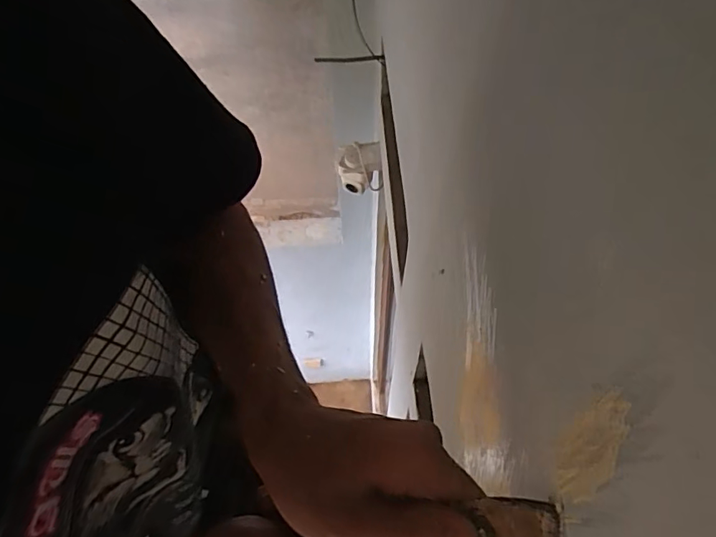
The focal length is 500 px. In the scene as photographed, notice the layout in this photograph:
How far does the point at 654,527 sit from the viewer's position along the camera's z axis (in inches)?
23.60

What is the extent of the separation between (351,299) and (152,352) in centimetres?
145.8

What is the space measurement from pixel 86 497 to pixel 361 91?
147.0cm

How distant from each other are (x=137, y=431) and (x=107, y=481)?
38 mm

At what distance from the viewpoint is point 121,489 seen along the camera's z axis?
1.093 feet

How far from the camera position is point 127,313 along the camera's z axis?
10.24 inches

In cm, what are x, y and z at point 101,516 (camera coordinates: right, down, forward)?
(-15.7, 15.1, 32.5)

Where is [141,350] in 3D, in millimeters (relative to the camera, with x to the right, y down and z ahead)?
(-116, 43, 279)

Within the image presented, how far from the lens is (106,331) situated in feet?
0.829

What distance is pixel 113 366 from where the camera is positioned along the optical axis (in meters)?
0.269

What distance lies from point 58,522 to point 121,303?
0.119m

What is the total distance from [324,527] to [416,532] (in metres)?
0.041

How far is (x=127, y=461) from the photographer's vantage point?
1.062ft

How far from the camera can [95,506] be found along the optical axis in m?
0.312

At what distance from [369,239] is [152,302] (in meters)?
1.448

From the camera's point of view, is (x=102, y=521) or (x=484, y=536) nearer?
(x=484, y=536)

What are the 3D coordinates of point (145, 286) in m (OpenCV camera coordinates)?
(-0.111, 0.008, 0.270)

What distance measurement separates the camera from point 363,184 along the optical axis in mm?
1147

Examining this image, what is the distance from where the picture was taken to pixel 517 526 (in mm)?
206
